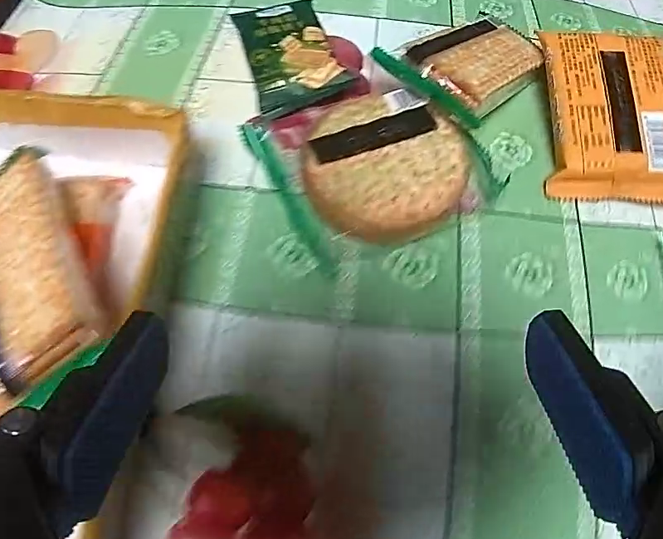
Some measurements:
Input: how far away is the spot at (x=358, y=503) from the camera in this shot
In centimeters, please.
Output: approx. 16.7cm
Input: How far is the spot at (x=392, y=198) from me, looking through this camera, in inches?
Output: approx. 8.0in
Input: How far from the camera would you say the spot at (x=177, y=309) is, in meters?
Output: approx. 0.198m
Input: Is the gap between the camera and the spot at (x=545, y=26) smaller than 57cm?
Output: yes
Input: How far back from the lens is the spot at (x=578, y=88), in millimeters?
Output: approx. 216mm
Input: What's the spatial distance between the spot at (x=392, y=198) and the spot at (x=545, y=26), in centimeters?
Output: approx. 18.5cm
